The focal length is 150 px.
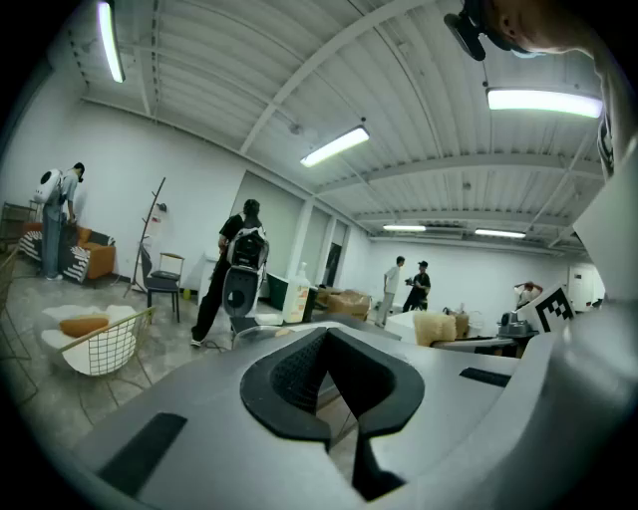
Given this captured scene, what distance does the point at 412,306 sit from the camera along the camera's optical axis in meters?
3.454

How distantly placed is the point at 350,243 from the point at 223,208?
365.2 centimetres

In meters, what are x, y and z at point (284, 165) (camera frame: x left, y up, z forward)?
(0.873, 1.942, 2.966)

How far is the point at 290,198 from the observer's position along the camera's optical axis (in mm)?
3617

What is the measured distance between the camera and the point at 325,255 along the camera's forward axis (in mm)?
4370

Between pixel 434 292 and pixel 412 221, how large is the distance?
214.7cm

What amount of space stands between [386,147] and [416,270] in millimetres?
3635

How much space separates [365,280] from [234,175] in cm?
483.7

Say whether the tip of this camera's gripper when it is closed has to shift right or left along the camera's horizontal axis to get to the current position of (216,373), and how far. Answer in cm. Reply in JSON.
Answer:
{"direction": "left", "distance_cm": 5.4}

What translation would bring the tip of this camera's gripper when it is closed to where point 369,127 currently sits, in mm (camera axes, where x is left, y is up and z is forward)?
(-586, 1739, 1506)

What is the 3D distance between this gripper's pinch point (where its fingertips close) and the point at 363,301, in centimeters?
336.4

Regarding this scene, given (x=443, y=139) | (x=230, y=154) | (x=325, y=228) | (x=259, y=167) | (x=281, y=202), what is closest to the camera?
(x=443, y=139)

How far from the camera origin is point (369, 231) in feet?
17.113

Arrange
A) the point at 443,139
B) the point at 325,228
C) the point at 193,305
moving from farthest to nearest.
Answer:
the point at 325,228 > the point at 193,305 > the point at 443,139

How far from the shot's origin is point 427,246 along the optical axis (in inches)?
162.82

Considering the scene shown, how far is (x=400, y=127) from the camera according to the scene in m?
1.475

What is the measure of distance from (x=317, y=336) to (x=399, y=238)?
5221 mm

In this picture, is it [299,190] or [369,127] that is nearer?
[369,127]

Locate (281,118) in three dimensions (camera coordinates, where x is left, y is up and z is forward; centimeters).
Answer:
(61.7, 196.5, 168.6)

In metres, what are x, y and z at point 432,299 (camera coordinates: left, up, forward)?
(-3.036, -1.273, 3.650)

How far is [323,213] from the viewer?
4364 mm

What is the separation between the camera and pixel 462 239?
336.9 centimetres

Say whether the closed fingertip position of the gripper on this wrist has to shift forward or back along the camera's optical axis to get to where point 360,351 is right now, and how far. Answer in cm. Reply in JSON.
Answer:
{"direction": "back", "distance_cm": 3.9}

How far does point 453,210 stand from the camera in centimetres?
288.1

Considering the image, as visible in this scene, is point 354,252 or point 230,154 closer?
point 230,154

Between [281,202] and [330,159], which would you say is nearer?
[330,159]

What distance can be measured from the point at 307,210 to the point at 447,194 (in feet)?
10.601
